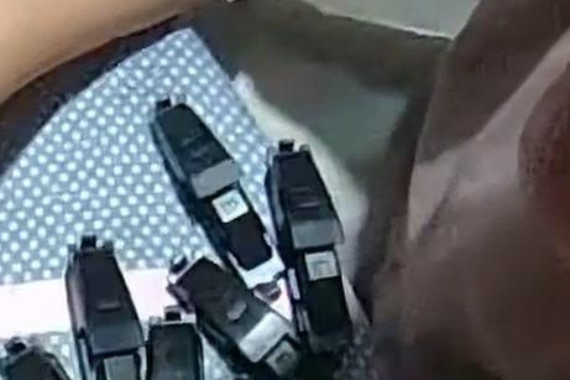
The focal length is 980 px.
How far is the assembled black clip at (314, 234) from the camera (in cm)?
34.4
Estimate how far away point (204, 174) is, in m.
0.34
